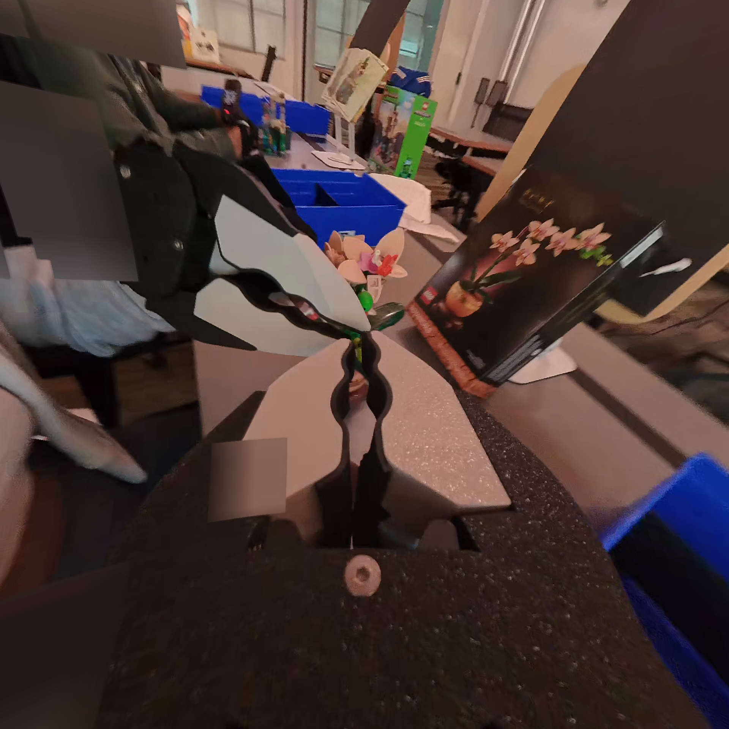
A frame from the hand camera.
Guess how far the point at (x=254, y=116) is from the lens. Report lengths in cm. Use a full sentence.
The distance between the lens and the point at (x=254, y=116) is 122.9 centimetres.
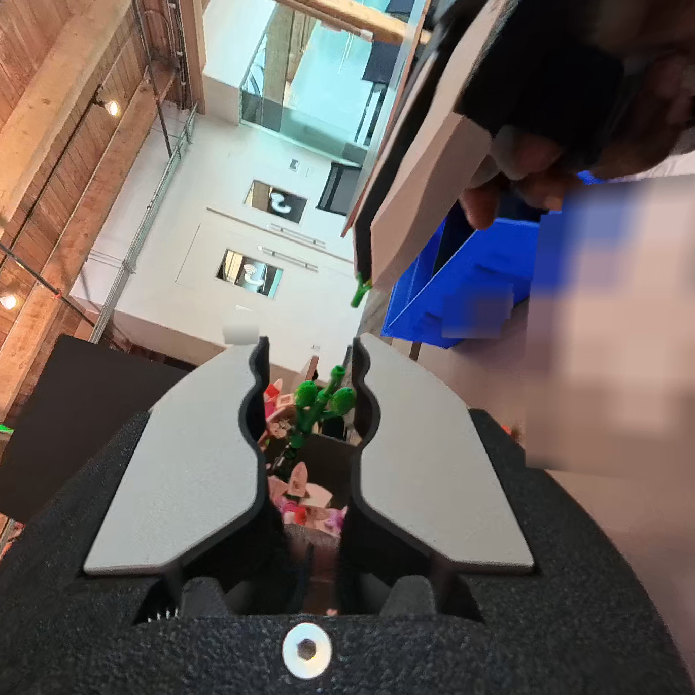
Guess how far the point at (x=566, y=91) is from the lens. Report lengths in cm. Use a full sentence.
The distance between the lens and the point at (x=566, y=91) is 12.6 centimetres.
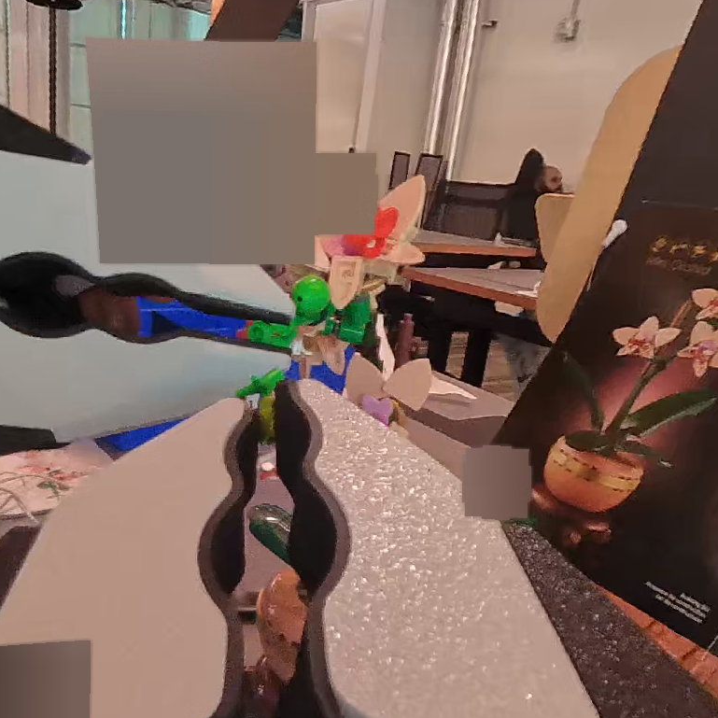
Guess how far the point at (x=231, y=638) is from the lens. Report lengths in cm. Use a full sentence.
The distance between the lens and the point at (x=231, y=638) is 7.4 centimetres.
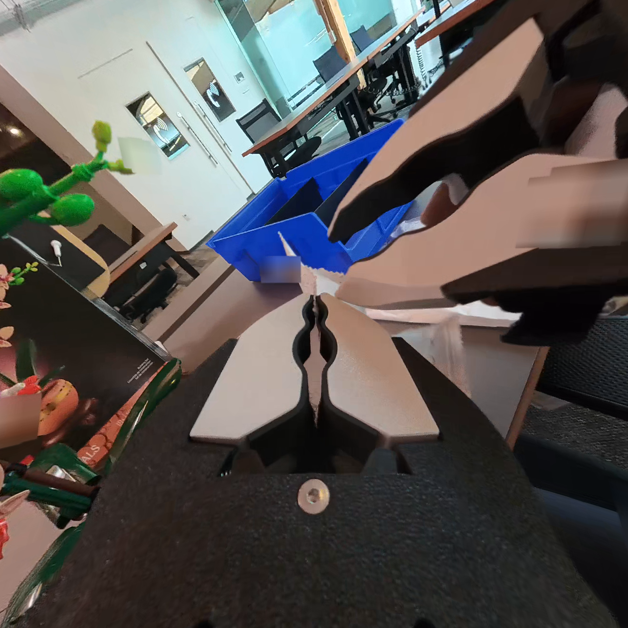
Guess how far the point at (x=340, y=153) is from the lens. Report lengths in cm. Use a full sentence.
The distance between the lens and the point at (x=340, y=153) is 41.7 centimetres.
